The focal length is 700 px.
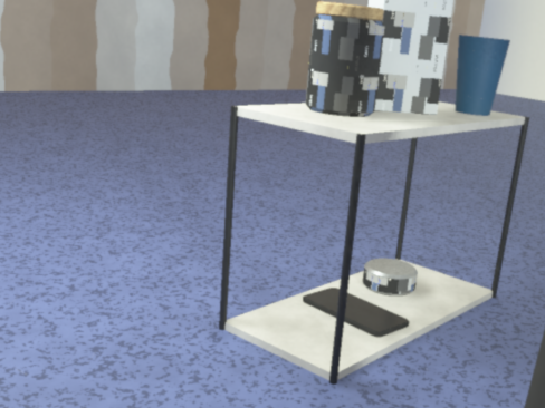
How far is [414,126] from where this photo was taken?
2.723 feet

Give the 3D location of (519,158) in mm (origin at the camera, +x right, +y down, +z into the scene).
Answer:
(381, -70, 1053)

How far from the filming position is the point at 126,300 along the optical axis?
100.7 centimetres

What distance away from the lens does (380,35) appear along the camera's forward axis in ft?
2.783

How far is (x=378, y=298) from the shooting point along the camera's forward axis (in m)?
1.050

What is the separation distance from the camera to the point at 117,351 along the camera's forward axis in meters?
0.857

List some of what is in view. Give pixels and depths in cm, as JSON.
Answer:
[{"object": "phone", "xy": [357, 312], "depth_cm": 97.1}, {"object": "cup", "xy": [478, 73], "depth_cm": 98.4}]

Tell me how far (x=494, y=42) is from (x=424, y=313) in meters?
0.398

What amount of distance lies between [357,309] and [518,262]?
0.476m

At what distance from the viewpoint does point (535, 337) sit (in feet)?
3.196

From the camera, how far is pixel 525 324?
39.95 inches

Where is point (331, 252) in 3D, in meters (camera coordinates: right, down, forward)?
(0.108, 0.090, 1.279)

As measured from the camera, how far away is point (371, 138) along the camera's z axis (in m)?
0.752
